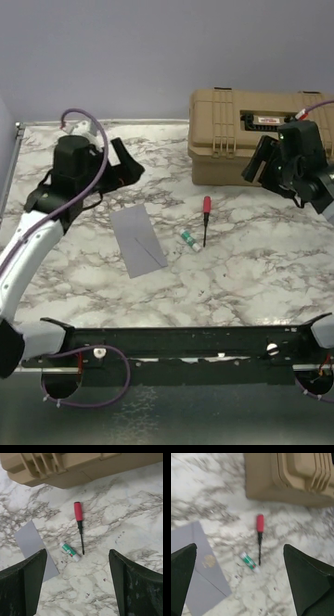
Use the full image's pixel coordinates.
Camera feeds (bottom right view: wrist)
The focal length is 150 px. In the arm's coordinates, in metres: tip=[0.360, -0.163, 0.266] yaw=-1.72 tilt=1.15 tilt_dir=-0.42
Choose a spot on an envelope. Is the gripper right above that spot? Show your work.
Envelope: pixel (206, 568)
Where the gripper would land: (191, 554)
Gap right in the picture ≈ 0.040 m
Gap up in the picture ≈ -0.035 m
Picture right, in the arm's axes = (cos(yaw), sin(yaw)) = (cos(-1.72), sin(-1.72)) = (-0.149, -0.989)
Picture up, in the arm's axes = (-sin(yaw), cos(yaw)) = (0.989, -0.149)
Move = gap right × picture right + gap up × picture up = 0.040 × (-0.149, -0.989) + (-0.035) × (0.989, -0.149) = (-0.041, -0.034) m
New position = tip + move = (0.360, -0.163) + (-0.041, -0.034) = (0.319, -0.197) m
Distance to move = √((-0.041)² + (-0.034)²) = 0.053 m
Lined up (within 0.02 m)? 0.053 ≥ 0.02, so no
